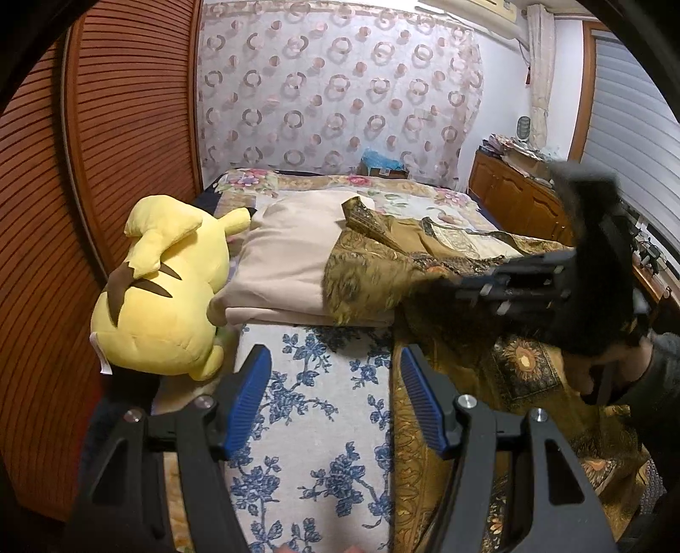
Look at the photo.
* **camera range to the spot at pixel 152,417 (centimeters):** 6
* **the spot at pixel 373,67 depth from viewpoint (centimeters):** 144
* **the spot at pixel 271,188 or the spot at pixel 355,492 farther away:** spot at pixel 271,188
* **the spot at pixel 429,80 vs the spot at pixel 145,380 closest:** spot at pixel 145,380
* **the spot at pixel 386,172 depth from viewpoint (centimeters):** 180
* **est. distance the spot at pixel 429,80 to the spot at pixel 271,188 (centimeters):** 155
